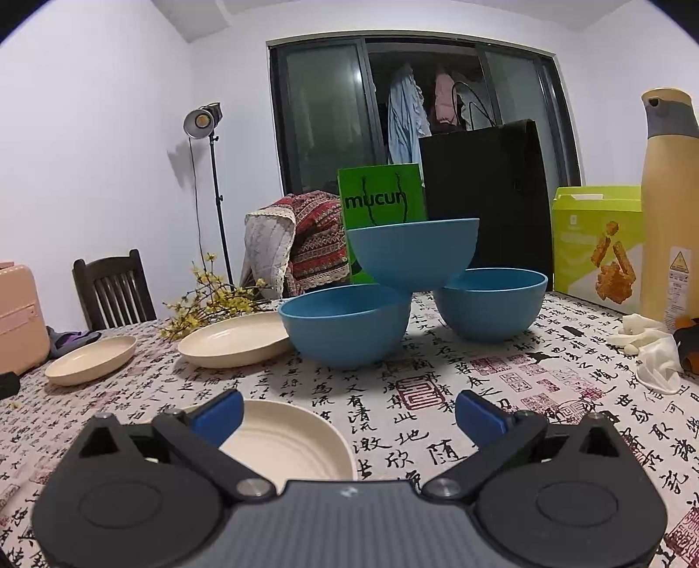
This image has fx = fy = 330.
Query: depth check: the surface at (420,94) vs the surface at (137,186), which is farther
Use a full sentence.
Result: Of the two, the surface at (420,94) and the surface at (137,186), the farther is the surface at (420,94).
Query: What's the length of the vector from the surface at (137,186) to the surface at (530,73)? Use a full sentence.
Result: A string stretched from the surface at (137,186) to the surface at (530,73) would measure 9.7 ft.
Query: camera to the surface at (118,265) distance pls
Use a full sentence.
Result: Measured from the camera, the surface at (118,265) is 3.4 ft away.
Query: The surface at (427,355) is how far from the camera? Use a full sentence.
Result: The range from the camera to the surface at (427,355) is 1.2 ft.
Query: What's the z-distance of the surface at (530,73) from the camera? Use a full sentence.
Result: The picture puts the surface at (530,73) at a depth of 6.0 ft.
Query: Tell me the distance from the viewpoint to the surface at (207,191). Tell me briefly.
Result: The camera depth at the surface at (207,191) is 5.7 ft.
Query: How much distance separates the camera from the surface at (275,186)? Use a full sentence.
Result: The distance from the camera to the surface at (275,186) comes out to 6.3 ft.
